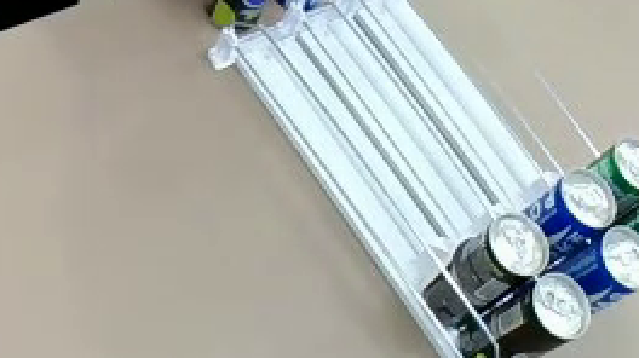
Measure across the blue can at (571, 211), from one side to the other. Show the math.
Physical span ≈ 5.3 cm
Edge pixels: (555, 183), (590, 242)
Apparent span = √((590 - 555)² + (242 - 183)²) = 69 px
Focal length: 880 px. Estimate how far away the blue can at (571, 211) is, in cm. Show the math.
Depth = focal length × physical span / apparent span = 880 × 5.3 / 69 = 67.6 cm
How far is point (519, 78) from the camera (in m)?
0.87
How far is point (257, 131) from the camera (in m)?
0.74
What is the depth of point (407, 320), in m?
0.72
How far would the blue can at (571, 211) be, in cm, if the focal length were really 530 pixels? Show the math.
Depth = focal length × physical span / apparent span = 530 × 5.3 / 69 = 40.7 cm
